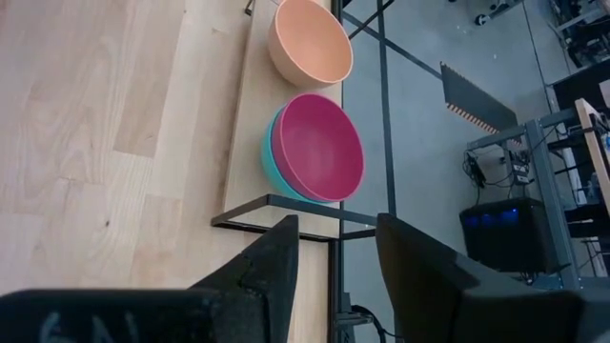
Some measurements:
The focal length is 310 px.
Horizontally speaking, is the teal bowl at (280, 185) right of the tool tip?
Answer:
No
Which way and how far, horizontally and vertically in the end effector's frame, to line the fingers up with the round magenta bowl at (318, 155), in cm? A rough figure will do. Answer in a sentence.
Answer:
In the tool frame, pointing the fingers straight at the round magenta bowl at (318, 155) calls for a shift of 1 cm right and 8 cm down.
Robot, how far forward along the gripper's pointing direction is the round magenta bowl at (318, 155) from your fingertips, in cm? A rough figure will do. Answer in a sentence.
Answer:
The along-axis distance from the fingertips to the round magenta bowl at (318, 155) works out to 34 cm.
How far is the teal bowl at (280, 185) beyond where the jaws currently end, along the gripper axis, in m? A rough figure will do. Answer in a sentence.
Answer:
Looking down the gripper's axis, the fingertips are behind the teal bowl at (280, 185) by 0.27 m.
